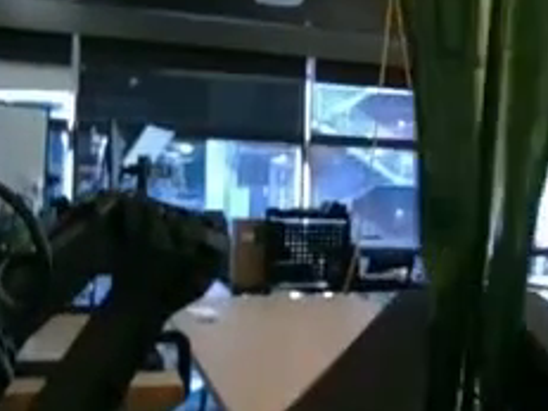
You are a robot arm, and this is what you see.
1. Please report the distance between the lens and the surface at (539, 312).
~9.1 centimeters.
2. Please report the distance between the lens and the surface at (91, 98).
~442.0 centimeters.
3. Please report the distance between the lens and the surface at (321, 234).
~387.1 centimeters.
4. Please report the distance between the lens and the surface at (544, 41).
~8.5 centimeters.
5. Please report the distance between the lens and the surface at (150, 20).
~444.8 centimeters.
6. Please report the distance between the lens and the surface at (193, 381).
~175.3 centimeters.
